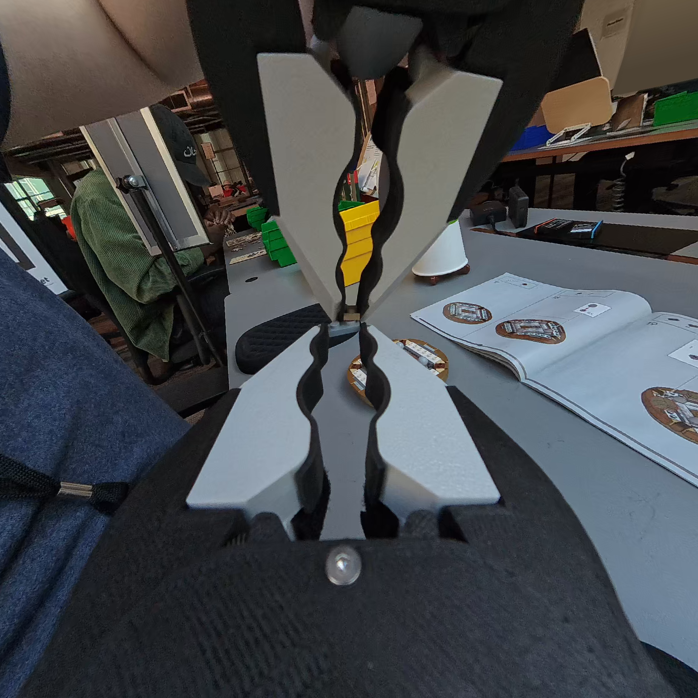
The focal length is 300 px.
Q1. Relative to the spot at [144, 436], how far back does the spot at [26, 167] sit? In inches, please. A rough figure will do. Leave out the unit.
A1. 182

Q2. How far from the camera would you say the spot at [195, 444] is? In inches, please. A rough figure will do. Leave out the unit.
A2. 3

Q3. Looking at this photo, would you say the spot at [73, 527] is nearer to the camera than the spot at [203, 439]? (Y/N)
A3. N

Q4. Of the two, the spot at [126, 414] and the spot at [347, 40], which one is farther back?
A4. spot at [126, 414]

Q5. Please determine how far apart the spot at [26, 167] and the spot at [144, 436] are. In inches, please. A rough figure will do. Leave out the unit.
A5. 290

